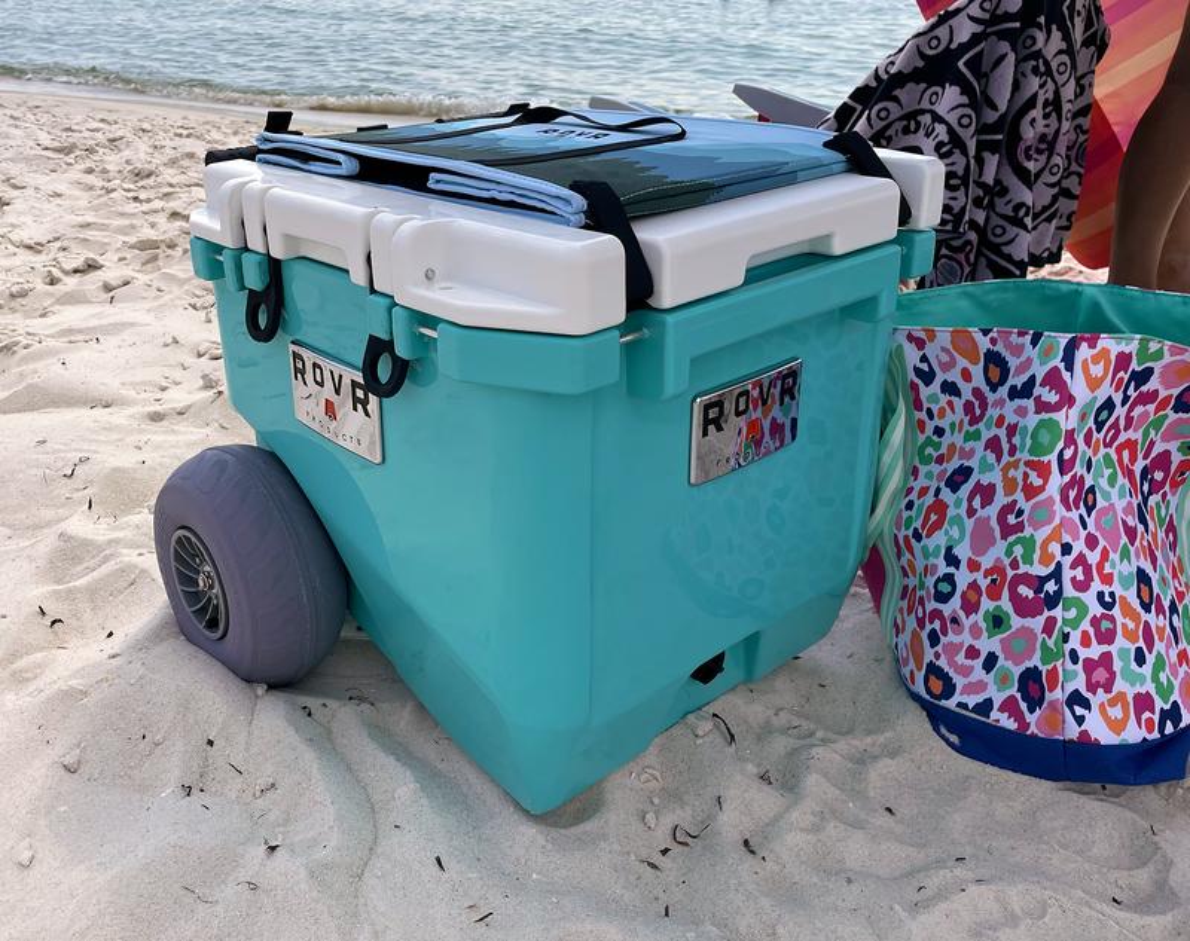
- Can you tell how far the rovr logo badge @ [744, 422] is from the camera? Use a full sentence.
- In camera coordinates, the rovr logo badge @ [744, 422] has a depth of 1.43 m.
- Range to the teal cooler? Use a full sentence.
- The image puts the teal cooler at a depth of 1.31 m.
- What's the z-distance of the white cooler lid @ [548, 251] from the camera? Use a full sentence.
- Seen from the camera, the white cooler lid @ [548, 251] lies at a depth of 1.21 m.
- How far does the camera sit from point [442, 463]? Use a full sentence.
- The z-distance from the camera to point [442, 463] is 1.35 m.
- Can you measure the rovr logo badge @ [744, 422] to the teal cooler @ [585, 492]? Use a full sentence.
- The direct distance between the rovr logo badge @ [744, 422] and the teal cooler @ [585, 492] works out to 0.19 m.
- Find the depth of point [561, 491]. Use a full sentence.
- The camera depth at point [561, 491] is 1.30 m.
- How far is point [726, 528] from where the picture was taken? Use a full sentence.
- Point [726, 528] appears at a camera distance of 1.46 m.
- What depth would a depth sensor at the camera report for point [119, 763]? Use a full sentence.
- The estimated depth of point [119, 763] from the camera is 1.47 m.
